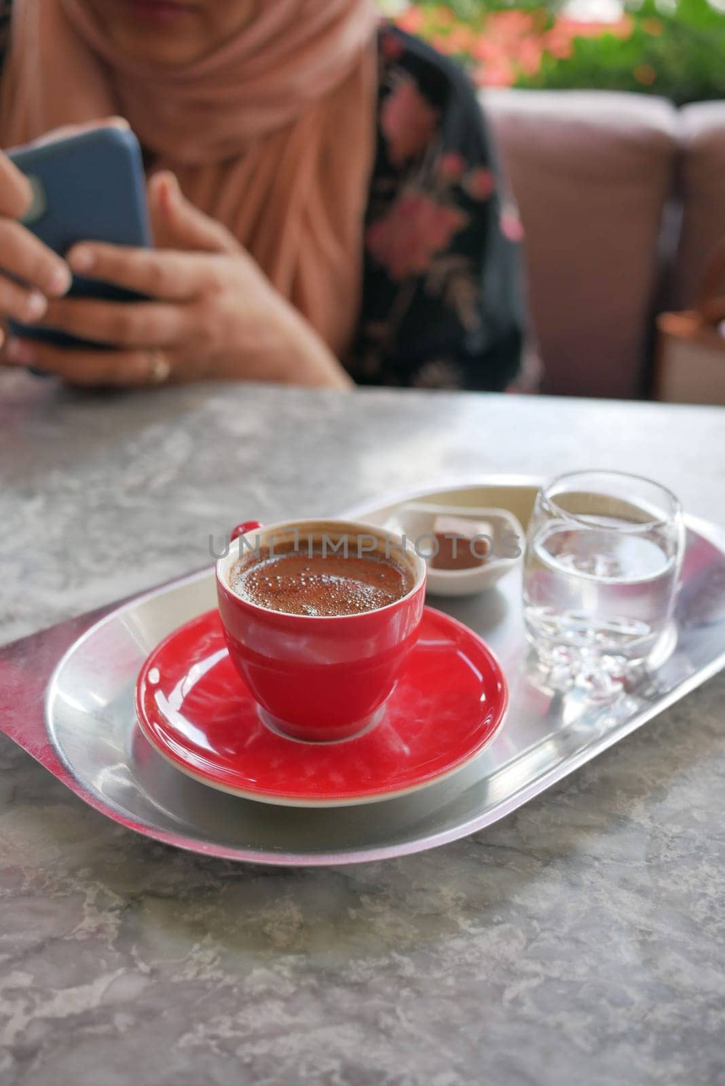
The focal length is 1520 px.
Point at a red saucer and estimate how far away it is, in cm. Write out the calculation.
Pixel: (322, 774)
Opposite edges: (139, 721), (500, 718)
Span in the image = sqrt((500 - 139)^2 + (721 - 718)^2) = 361 px
True span: about 13.0 cm
Distance = focal length * true span / span in the image = 1520 * 13.0 / 361 = 54.7 cm
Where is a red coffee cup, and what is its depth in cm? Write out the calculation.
Pixel: (320, 646)
Opposite edges: (313, 740), (329, 520)
Span in the image = sqrt((329 - 313)^2 + (740 - 520)^2) = 221 px
True span: about 7.7 cm
Distance = focal length * true span / span in the image = 1520 * 7.7 / 221 = 53.0 cm
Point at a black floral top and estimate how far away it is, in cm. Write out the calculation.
Pixel: (436, 235)
Opposite edges: (423, 43), (449, 388)
Span in the image = sqrt((449 - 423)^2 + (388 - 43)^2) = 346 px
True span: about 24.6 cm
Distance = focal length * true span / span in the image = 1520 * 24.6 / 346 = 108.1 cm
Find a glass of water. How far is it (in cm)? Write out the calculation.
Pixel: (601, 575)
Opposite edges: (584, 684), (619, 472)
Span in the image = sqrt((619 - 584)^2 + (684 - 472)^2) = 215 px
True span: about 8.6 cm
Distance = focal length * true span / span in the image = 1520 * 8.6 / 215 = 60.8 cm
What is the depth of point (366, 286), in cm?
111.1
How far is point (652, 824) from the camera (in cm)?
52.8
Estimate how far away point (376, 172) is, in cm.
109.8
